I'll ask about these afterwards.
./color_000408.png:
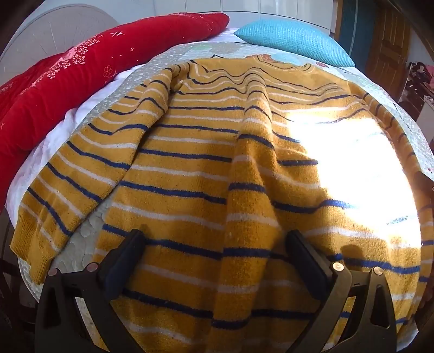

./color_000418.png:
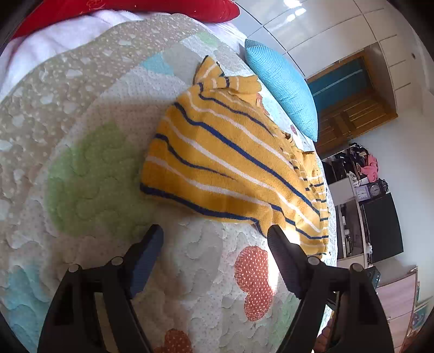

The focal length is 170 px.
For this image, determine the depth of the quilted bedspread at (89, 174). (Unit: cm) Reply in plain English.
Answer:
Maybe 9.2 cm.
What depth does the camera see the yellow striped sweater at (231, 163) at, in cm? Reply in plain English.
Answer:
Around 15.9 cm.
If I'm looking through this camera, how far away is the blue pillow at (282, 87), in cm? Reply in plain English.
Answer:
Somewhere near 44.8 cm.
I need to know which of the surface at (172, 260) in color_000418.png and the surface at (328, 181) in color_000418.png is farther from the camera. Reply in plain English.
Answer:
The surface at (328, 181) in color_000418.png, by depth.
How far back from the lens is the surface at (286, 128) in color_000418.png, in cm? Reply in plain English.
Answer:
43.8 cm, roughly.
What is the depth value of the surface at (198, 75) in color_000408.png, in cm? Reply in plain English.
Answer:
I'd estimate 24.3 cm.
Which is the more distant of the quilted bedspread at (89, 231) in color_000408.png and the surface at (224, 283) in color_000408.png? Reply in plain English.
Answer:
Farther: the quilted bedspread at (89, 231) in color_000408.png
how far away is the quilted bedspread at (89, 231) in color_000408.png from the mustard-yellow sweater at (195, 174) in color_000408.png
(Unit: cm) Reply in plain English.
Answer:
Roughly 10.3 cm in a straight line.
